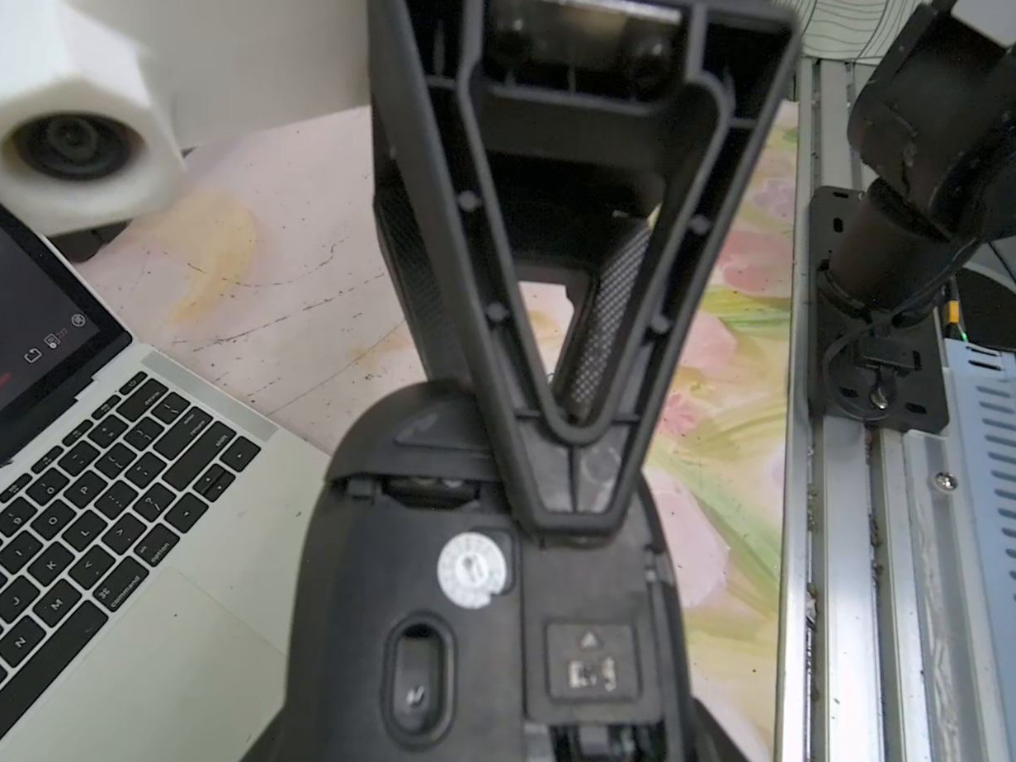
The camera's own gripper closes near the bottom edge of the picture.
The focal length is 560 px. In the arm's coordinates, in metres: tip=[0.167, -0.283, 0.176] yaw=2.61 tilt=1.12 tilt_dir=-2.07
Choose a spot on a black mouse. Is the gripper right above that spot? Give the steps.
Black mouse: pixel (476, 666)
Spot straight below the gripper: (487, 732)
Offset right in the image ≈ 0.001 m
Offset up in the image ≈ 0.003 m
Image right, in the arm's axes = (cos(yaw), sin(yaw)) = (cos(2.61), sin(2.61)) = (-0.862, 0.507)
Image up, in the arm's axes = (-sin(yaw), cos(yaw)) = (-0.507, -0.862)
Move = offset right × image right + offset up × image up = 0.001 × (-0.862, 0.507) + 0.003 × (-0.507, -0.862) = (-0.002, -0.002) m
New position = tip + move = (0.167, -0.283) + (-0.002, -0.002) = (0.165, -0.285) m
Length of the move = √((-0.002)² + (-0.002)²) = 0.003 m
Lined up (within 0.02 m)? 0.003 < 0.02, so yes
